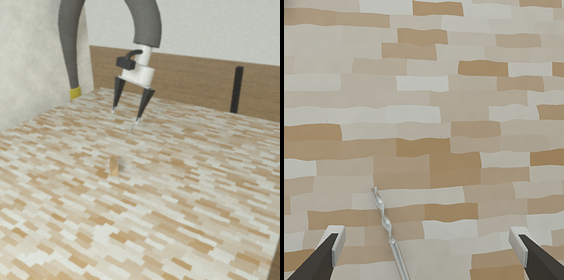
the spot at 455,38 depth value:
229 millimetres
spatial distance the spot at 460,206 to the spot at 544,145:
79 millimetres
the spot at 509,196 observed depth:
222 millimetres
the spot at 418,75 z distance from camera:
220 millimetres
